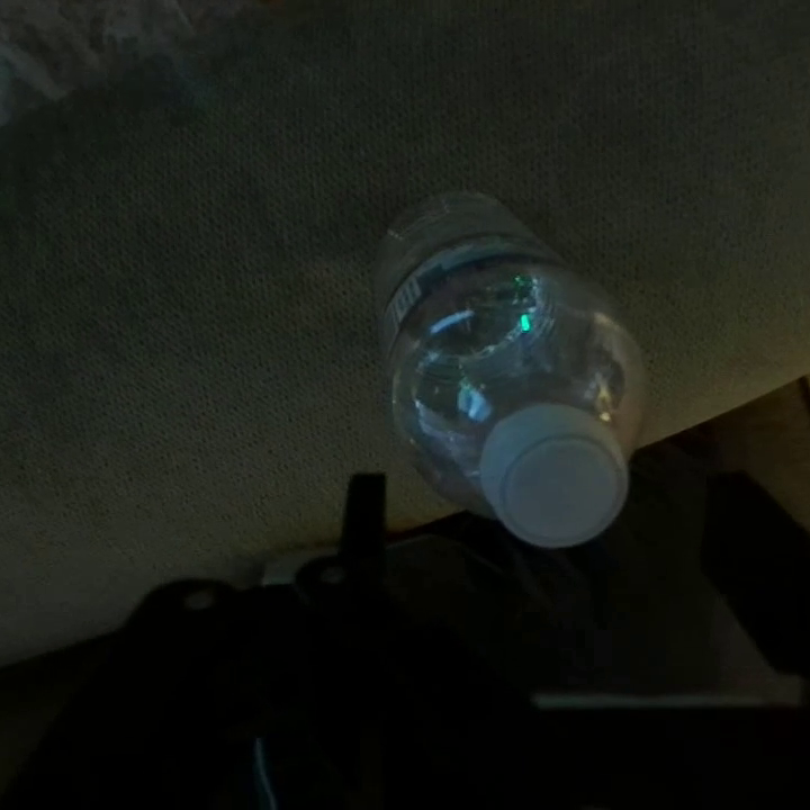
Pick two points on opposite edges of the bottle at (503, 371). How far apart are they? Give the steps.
Real size ≈ 6.2 cm
Endpoints: (419, 468), (584, 279)
Size in pixels = sqrt((584 - 419)^2 + (468 - 279)^2) = 251 px
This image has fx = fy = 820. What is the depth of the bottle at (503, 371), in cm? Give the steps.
Depth = focal length * real size / size in pixels = 820 * 6.2 / 251 = 20.3 cm
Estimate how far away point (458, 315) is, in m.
0.202
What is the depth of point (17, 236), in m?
0.356
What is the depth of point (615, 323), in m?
0.198
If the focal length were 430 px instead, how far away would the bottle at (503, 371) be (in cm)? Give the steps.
Depth = focal length * real size / size in pixels = 430 * 6.2 / 251 = 10.6 cm
